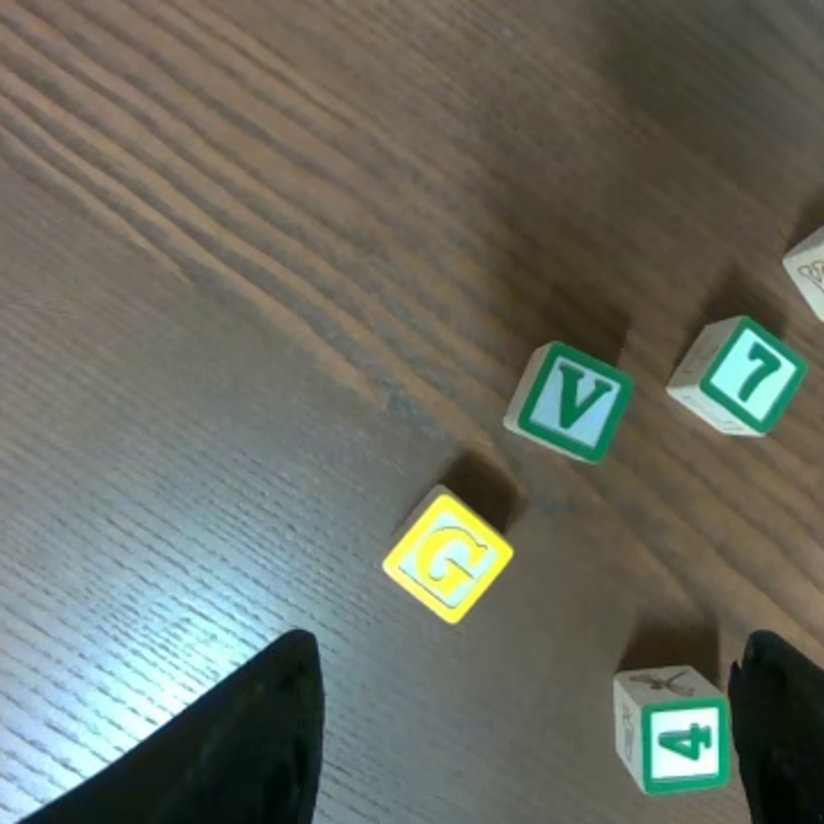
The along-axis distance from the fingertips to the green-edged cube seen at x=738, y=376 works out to 154 mm.
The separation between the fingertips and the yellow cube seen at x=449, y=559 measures 135 mm.
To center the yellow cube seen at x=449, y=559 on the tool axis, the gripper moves 22 mm left and 69 mm down.
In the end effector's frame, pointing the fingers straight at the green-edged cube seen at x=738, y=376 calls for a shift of 71 mm right and 25 mm down.
